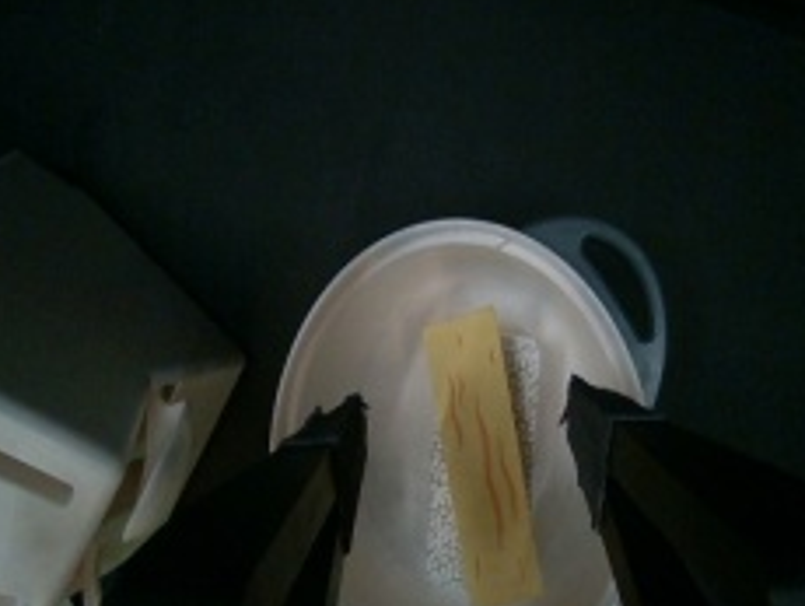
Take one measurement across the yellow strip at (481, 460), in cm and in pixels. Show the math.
True size ≈ 2.7 cm
Edge pixels: (445, 466), (521, 454)
Apparent size = √((521 − 445)² + (466 − 454)²) = 77 px
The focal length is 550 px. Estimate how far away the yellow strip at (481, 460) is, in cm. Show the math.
Distance from the camera = focal length × true size ÷ apparent size = 550 × 2.7 ÷ 77 = 19.3 cm
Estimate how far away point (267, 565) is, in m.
0.079
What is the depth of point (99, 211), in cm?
24.7
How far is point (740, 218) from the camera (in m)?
0.207
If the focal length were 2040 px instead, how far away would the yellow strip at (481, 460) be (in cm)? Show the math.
Distance from the camera = focal length × true size ÷ apparent size = 2040 × 2.7 ÷ 77 = 71.5 cm
